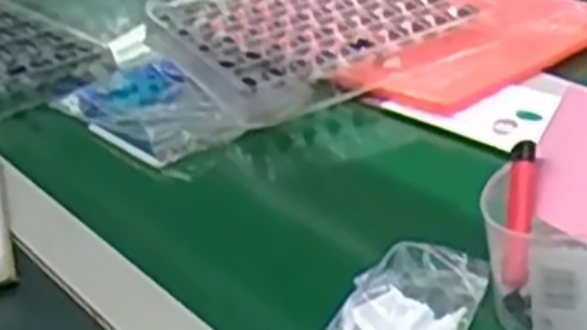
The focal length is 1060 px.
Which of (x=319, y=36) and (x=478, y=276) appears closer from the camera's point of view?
(x=478, y=276)

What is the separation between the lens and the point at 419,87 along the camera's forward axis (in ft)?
2.751

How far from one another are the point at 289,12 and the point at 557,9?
23.6 cm

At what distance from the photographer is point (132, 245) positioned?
1191 mm

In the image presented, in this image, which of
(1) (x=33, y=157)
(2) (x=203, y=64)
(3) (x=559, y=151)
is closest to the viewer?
(3) (x=559, y=151)

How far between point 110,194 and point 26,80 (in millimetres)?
198

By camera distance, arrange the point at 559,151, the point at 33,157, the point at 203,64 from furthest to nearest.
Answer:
the point at 33,157 → the point at 203,64 → the point at 559,151

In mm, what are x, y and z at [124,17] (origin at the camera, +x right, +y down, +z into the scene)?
(-199, -174, 1279)

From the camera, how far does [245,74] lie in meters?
0.844

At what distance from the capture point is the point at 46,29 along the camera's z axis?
1.019 metres

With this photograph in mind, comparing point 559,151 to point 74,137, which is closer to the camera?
point 559,151

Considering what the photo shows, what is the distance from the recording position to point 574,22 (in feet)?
2.938

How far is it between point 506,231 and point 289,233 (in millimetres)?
693

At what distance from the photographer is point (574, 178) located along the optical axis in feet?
1.809

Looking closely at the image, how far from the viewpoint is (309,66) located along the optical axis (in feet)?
2.771

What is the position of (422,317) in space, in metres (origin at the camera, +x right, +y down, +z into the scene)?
(0.068, 0.081, 0.558)

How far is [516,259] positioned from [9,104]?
538mm

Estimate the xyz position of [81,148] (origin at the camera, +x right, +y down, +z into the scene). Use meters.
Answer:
(-0.195, -0.015, 1.000)

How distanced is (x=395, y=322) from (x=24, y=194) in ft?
1.024

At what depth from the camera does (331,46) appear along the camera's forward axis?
0.867 m

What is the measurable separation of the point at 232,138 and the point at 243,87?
0.148ft

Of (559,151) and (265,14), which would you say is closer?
(559,151)

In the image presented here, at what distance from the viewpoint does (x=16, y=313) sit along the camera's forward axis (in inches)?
26.65
